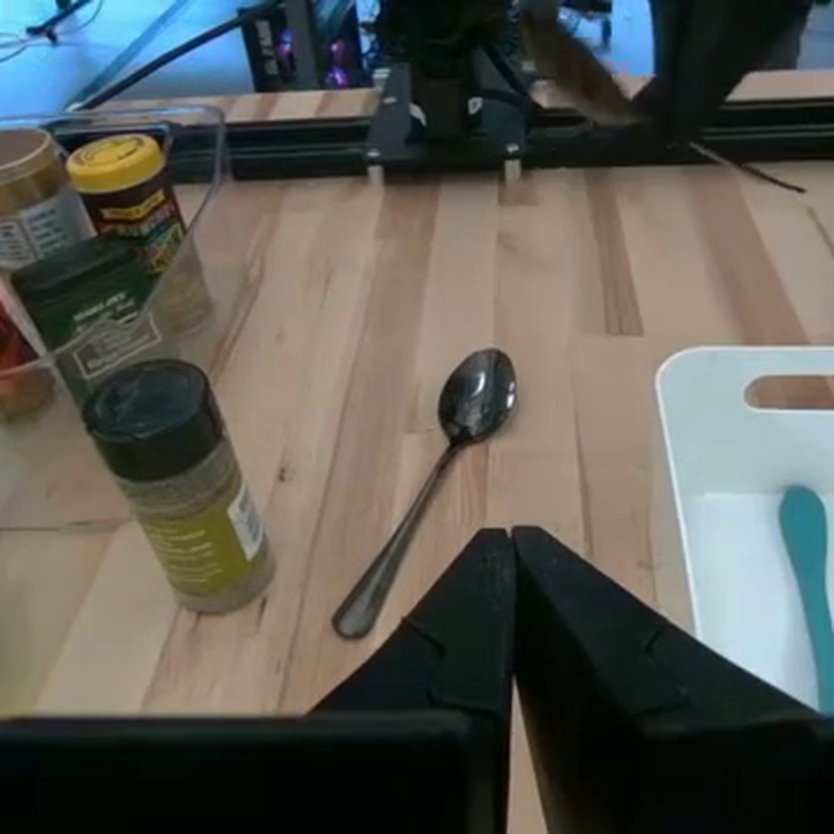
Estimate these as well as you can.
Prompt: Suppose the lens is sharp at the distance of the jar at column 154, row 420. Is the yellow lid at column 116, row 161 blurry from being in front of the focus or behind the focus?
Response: Behind the focus

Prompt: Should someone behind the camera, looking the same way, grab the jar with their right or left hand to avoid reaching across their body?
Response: Left

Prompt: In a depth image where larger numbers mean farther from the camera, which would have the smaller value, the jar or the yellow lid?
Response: The jar

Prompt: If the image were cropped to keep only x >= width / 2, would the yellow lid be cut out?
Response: Yes

